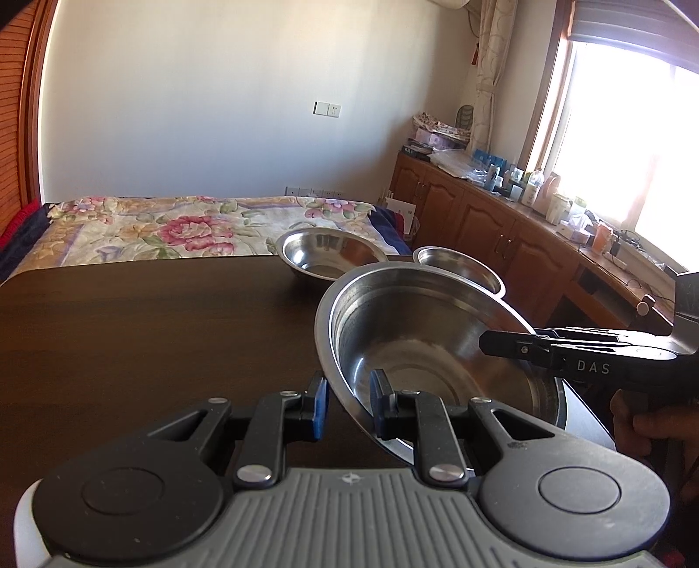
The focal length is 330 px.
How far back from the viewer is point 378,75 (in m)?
1.788

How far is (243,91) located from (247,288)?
6.041 ft

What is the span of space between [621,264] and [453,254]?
4.152 feet

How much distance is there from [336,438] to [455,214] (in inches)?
68.12

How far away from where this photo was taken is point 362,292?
0.211 meters

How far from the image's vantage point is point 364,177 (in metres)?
2.220

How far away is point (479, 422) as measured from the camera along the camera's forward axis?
8.3cm

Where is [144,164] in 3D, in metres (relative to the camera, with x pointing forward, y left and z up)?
(1.591, 1.296, 0.866)

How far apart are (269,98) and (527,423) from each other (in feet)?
6.970

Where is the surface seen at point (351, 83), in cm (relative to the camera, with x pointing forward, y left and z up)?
(177.1, 0.8, 143.8)

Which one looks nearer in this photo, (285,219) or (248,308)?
(248,308)

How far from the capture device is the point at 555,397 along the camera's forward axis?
0.556ft

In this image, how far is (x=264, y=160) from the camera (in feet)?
6.236

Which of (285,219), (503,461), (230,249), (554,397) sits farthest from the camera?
(285,219)

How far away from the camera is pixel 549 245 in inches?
47.24

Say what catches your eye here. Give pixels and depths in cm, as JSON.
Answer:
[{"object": "large steel bowl", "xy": [437, 349], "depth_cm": 23.3}, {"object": "bench", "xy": [153, 327], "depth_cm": 26.8}]

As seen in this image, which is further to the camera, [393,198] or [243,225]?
[393,198]

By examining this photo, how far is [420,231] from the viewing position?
2.038m
